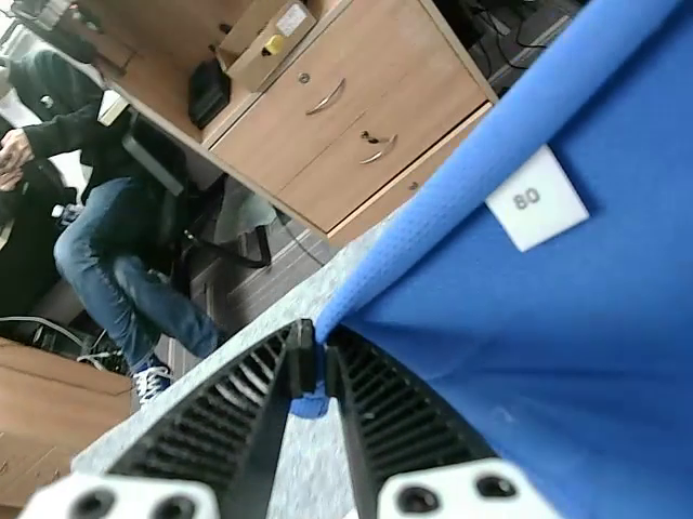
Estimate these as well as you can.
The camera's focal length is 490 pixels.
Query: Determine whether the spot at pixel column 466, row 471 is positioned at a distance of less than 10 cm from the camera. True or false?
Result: True.
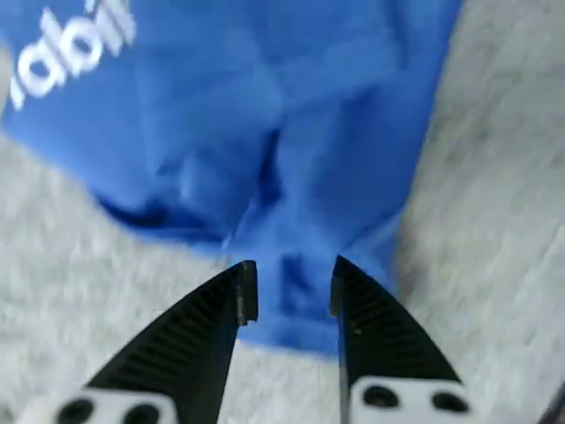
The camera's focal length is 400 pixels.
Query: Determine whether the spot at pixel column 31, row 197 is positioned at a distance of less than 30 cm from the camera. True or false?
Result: True.
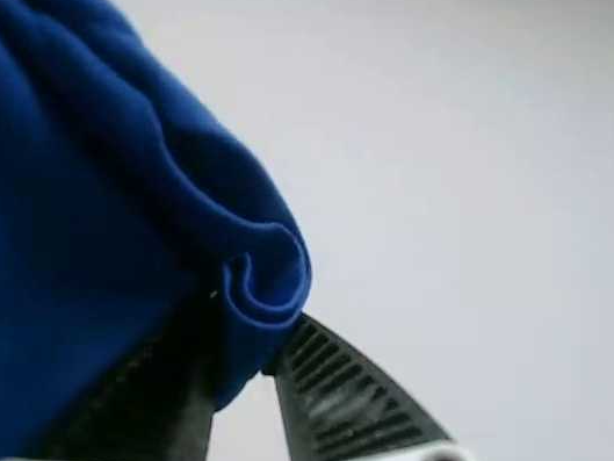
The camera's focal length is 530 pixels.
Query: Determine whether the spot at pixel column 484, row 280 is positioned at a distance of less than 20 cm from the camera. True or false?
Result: False.
